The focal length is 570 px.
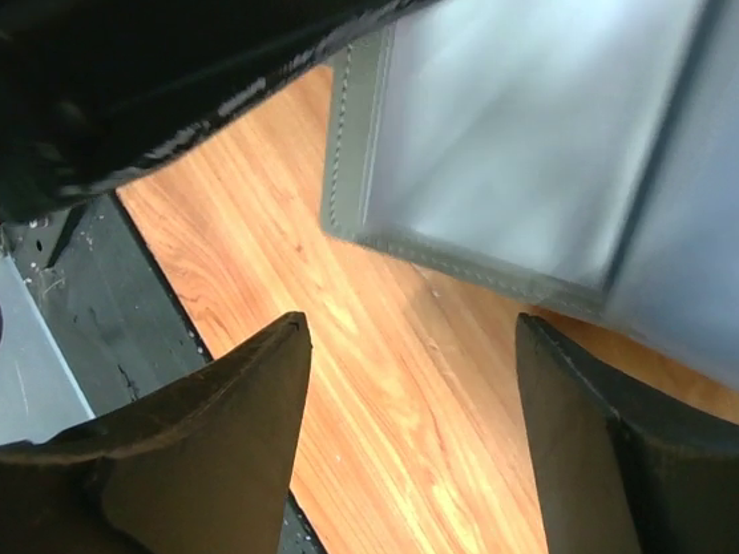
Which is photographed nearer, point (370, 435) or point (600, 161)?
point (600, 161)

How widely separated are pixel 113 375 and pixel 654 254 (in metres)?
0.281

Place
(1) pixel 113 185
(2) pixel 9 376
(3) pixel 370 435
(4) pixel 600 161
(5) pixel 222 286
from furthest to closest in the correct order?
(2) pixel 9 376
(5) pixel 222 286
(3) pixel 370 435
(4) pixel 600 161
(1) pixel 113 185

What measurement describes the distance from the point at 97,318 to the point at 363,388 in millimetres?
176

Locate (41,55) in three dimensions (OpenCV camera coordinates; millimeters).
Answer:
(-39, -27, 71)

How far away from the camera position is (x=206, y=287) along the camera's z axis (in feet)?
0.788

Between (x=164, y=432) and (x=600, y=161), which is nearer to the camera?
(x=164, y=432)

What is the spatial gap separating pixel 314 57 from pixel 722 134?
7.0 centimetres

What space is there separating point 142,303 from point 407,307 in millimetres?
152

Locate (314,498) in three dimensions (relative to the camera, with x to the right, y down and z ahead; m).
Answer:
(-0.021, 0.087, 0.228)

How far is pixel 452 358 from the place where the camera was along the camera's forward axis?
0.551ft

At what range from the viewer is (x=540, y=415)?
4.70 inches

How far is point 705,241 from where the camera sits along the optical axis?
97 millimetres

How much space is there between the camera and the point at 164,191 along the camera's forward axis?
0.797 feet

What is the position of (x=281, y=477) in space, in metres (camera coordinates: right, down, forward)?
(-0.018, 0.041, 0.120)

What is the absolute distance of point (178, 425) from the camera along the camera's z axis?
7.9cm

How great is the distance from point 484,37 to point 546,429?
0.079m

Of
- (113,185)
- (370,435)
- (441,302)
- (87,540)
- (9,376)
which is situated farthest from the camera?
(9,376)

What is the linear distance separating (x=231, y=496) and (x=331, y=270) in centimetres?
10.8

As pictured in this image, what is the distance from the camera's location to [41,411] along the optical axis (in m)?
0.383

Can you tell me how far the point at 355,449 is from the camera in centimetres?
20.6

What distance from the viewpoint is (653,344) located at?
11.1 centimetres

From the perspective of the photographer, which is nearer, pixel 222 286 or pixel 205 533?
pixel 205 533
